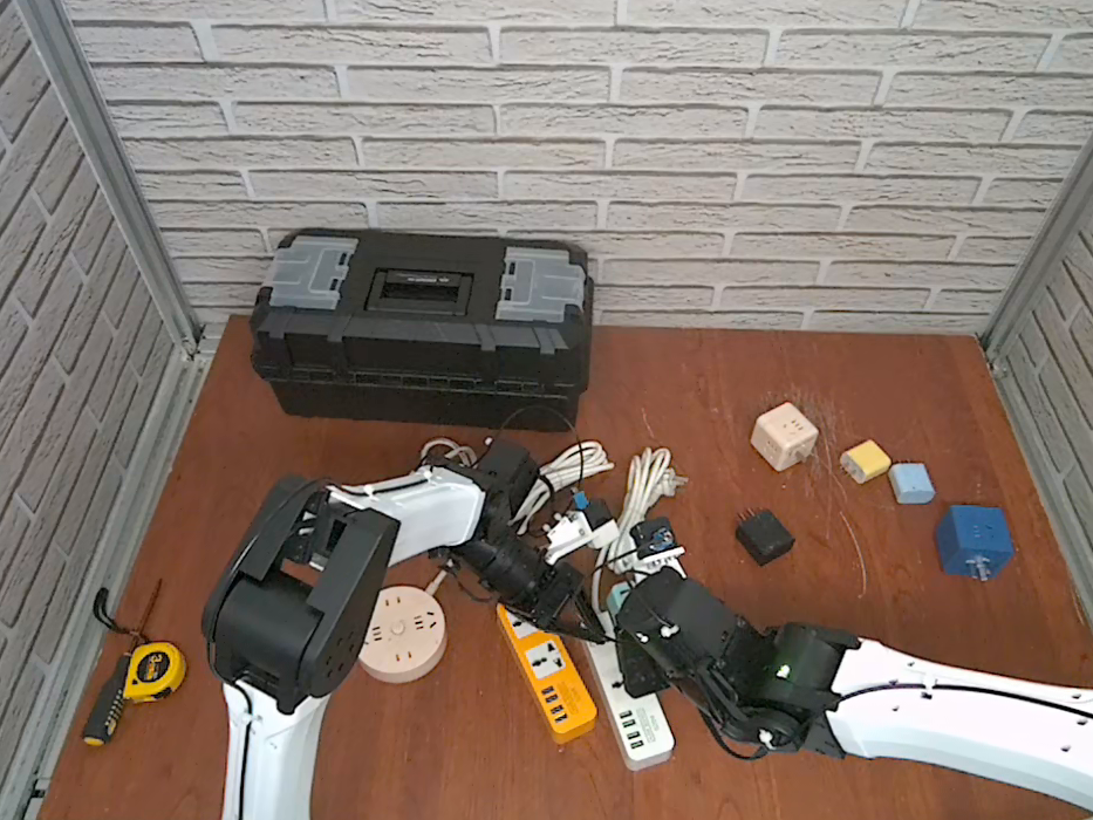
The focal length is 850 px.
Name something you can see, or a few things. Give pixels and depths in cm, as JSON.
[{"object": "black plastic toolbox", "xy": [412, 330], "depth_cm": 100.0}]
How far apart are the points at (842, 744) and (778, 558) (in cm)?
44.2
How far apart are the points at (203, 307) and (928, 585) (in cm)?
104.6
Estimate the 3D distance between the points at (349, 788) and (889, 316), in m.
0.969
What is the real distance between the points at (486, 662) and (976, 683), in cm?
53.1
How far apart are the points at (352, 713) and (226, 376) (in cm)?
53.5
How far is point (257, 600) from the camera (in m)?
0.557
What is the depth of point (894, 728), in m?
0.530
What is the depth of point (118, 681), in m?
0.887
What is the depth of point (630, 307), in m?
1.245
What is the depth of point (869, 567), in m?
0.997
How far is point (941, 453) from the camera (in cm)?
110.9
